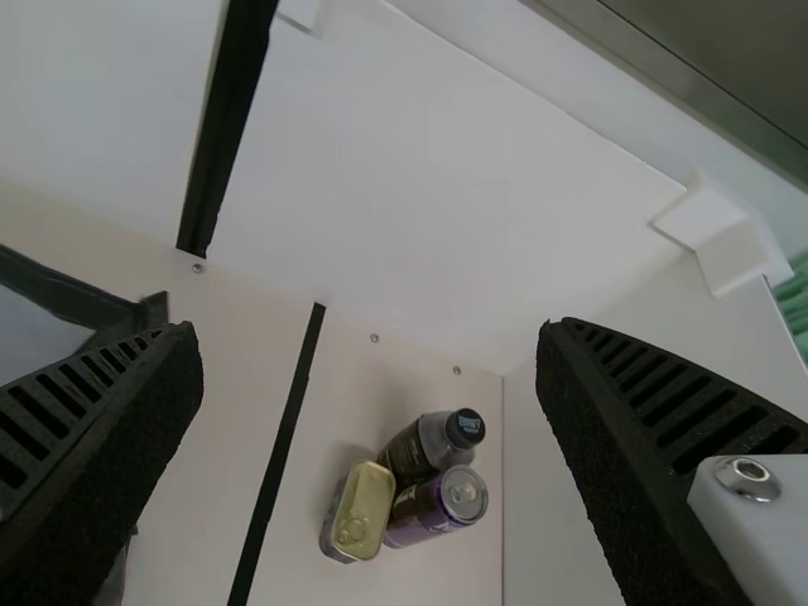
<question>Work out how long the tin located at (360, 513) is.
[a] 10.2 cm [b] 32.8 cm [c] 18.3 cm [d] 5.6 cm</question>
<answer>[a] 10.2 cm</answer>
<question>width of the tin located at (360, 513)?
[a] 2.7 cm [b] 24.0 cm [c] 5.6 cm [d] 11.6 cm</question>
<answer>[c] 5.6 cm</answer>
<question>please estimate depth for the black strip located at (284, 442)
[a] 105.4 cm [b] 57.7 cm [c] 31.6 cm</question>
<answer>[b] 57.7 cm</answer>
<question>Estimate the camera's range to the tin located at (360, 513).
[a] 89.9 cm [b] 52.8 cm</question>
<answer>[b] 52.8 cm</answer>
